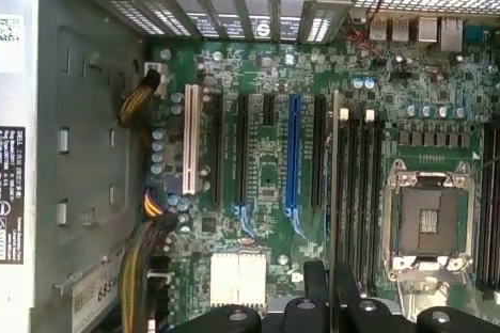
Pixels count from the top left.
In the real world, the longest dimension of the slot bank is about 13 centimetres.
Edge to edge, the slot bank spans 4 centimetres.
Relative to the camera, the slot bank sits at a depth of 35 centimetres.
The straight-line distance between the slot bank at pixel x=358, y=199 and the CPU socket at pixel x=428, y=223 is 6 centimetres.
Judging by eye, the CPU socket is 35 centimetres from the camera.
